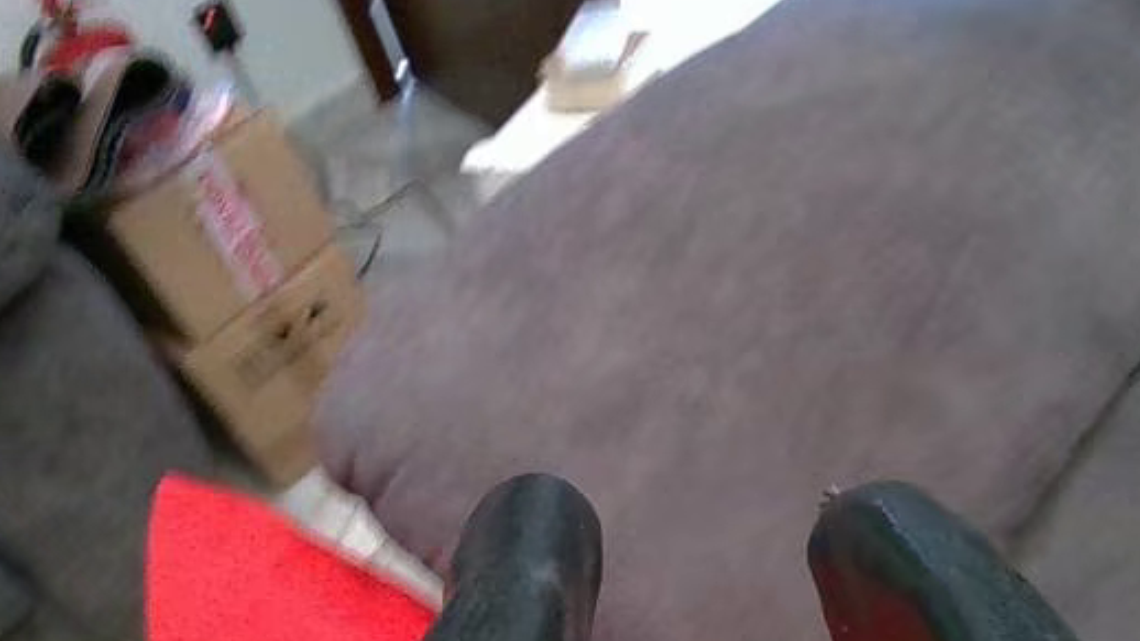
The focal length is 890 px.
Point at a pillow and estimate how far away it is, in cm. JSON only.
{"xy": [890, 236], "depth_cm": 33.0}
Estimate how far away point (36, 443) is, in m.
0.777
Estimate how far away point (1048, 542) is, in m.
0.346
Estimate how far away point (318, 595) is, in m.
0.323
